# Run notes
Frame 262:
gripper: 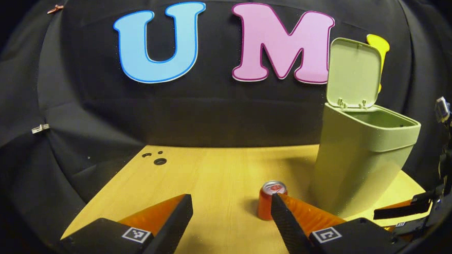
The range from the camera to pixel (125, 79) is 49.7 cm.
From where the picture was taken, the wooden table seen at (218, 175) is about 52.5 cm away.
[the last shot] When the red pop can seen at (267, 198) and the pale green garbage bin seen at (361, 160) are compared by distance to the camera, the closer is the pale green garbage bin.
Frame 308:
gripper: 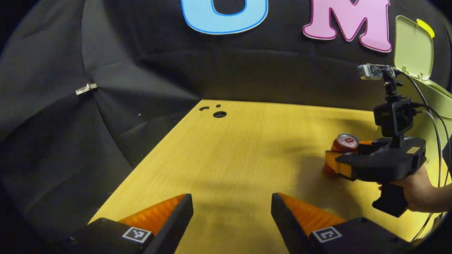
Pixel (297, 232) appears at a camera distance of 8.3 cm.
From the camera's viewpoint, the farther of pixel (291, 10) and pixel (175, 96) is pixel (175, 96).
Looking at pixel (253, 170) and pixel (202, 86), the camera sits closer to pixel (253, 170).
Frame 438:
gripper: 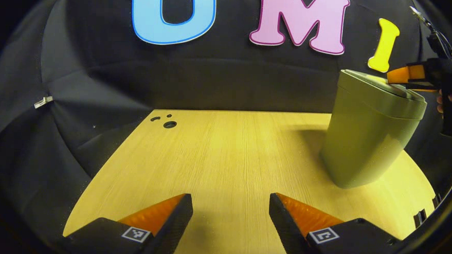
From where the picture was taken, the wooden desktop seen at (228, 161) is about 45.3 cm away.
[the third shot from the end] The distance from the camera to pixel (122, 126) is 61.1 cm.
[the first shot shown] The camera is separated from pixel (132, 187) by 44.7 cm.
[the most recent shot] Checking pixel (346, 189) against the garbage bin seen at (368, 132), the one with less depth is the garbage bin seen at (368, 132).
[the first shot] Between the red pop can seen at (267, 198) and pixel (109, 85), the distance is 66.9 cm.
